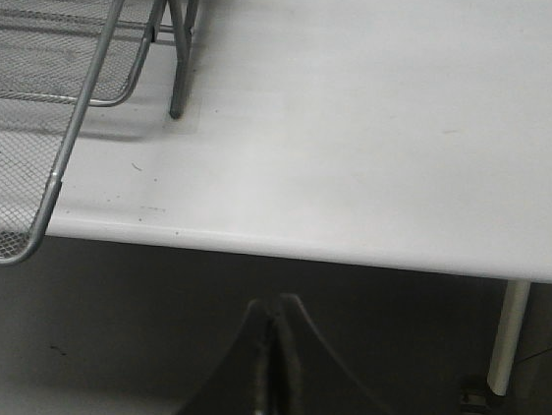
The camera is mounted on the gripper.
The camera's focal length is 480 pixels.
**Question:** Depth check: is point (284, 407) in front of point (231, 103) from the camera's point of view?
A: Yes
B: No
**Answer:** A: Yes

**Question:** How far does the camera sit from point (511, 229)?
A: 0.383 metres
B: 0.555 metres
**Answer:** A: 0.383 metres

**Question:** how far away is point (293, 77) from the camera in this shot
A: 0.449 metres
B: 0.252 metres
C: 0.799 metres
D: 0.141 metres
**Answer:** A: 0.449 metres

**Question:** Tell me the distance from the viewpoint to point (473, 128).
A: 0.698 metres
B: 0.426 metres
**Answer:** B: 0.426 metres

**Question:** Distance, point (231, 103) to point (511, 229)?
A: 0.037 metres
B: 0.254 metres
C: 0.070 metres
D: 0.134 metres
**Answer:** B: 0.254 metres

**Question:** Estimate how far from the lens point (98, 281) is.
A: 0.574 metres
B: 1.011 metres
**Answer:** B: 1.011 metres

